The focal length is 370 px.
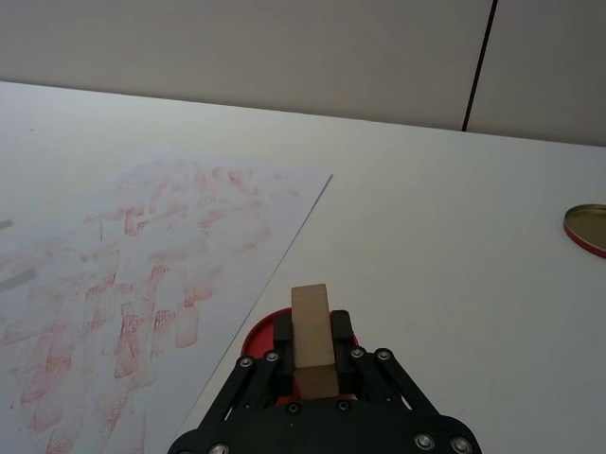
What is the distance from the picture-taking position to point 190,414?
179mm

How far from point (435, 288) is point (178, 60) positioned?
0.457m

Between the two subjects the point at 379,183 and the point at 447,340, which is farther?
the point at 379,183

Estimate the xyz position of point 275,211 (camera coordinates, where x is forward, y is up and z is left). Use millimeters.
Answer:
(314, 13, 25)

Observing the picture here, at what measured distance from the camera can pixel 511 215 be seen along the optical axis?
1.000ft

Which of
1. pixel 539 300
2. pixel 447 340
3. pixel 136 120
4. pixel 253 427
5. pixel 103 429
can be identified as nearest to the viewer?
pixel 253 427

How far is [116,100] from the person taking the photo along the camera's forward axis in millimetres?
543

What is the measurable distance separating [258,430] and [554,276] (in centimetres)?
23.6

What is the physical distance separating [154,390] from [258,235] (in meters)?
0.133

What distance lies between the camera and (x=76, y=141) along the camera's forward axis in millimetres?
428

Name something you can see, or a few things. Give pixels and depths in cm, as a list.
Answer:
- stamp (312, 335): 15.6 cm
- flat red disc (257, 335): 21.1 cm

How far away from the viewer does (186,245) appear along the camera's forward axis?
0.925ft

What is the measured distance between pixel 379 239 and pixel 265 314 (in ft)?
0.352

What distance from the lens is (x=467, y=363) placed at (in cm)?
19.9

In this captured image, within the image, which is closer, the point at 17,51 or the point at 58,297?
the point at 58,297

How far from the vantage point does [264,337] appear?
20.9cm

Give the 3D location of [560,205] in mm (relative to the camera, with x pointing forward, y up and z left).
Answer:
(314, 18, -217)

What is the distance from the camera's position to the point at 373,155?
1.270 feet
